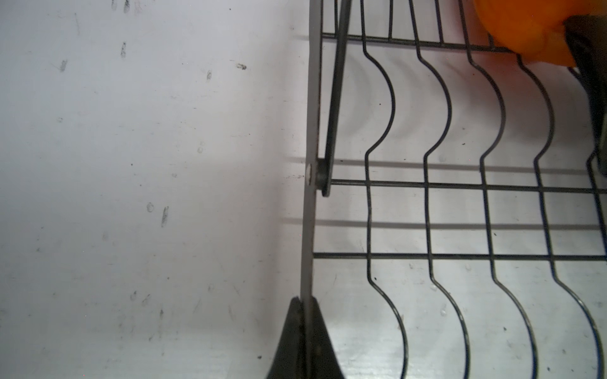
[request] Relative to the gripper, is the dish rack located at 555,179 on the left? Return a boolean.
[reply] false
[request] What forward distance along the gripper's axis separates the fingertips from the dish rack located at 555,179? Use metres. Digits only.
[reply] 0.067
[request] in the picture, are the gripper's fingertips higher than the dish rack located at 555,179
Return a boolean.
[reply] false
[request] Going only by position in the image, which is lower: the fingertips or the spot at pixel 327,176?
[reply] the fingertips
